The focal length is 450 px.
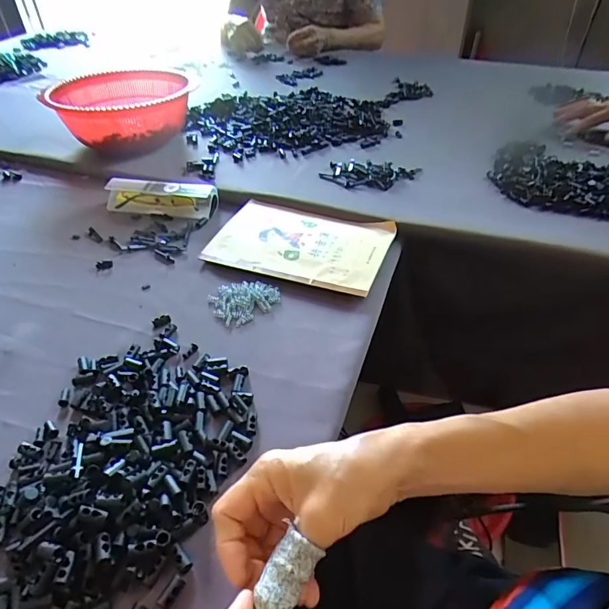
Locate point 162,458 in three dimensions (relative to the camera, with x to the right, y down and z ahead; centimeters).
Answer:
(-10.8, 11.7, 33.8)

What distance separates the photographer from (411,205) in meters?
0.663

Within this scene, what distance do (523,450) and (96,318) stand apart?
41.9cm

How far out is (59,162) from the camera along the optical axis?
2.493 ft

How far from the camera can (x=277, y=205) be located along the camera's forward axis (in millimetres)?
620

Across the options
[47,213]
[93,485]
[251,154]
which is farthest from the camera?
[251,154]

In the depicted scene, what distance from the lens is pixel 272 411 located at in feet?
1.245

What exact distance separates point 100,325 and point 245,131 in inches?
19.20

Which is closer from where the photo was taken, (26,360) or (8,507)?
(8,507)

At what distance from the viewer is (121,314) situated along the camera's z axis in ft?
1.592

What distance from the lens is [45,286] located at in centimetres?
51.4

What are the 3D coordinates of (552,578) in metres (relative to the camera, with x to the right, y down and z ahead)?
(0.182, 0.201, 0.328)

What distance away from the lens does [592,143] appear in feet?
2.500

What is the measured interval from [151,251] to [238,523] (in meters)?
0.397

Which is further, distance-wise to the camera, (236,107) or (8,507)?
(236,107)

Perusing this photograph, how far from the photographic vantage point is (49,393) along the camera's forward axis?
0.400 meters

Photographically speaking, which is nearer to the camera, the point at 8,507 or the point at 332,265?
the point at 8,507

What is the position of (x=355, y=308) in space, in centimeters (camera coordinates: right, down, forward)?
(5.4, 0.5, 47.4)

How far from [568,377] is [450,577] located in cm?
40.6

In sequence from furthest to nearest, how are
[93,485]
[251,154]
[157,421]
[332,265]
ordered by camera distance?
1. [251,154]
2. [332,265]
3. [157,421]
4. [93,485]

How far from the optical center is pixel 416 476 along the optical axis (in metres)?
0.273

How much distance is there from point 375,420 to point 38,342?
54.7cm

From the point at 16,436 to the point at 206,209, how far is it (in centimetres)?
36.5
